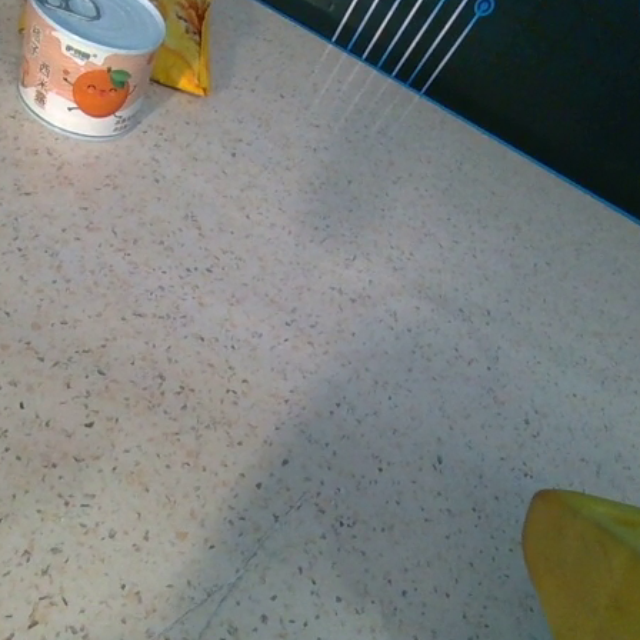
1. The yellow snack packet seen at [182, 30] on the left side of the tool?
Yep
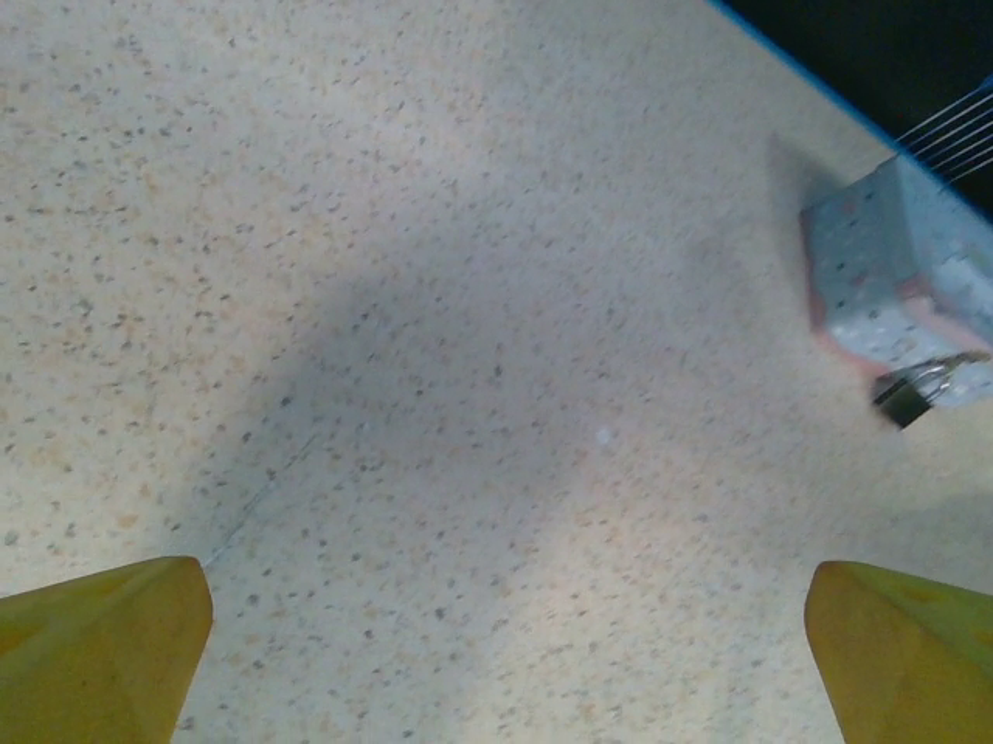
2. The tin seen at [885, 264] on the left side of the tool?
Nope
